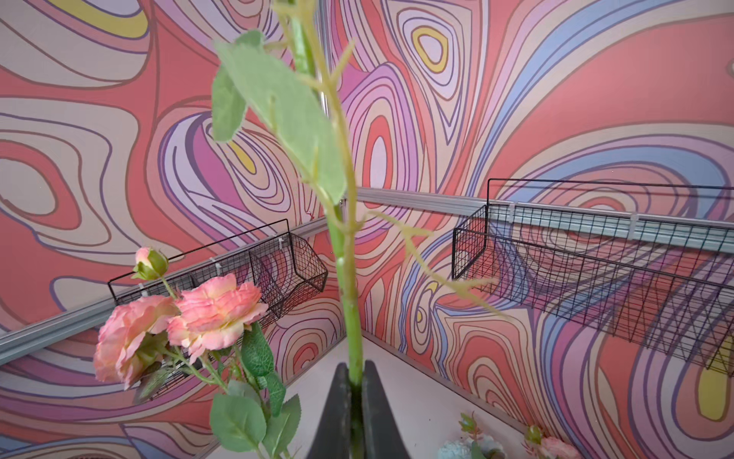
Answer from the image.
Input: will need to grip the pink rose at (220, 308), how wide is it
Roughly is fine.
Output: 0.05 m
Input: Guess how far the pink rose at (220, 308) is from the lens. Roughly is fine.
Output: 0.21 m
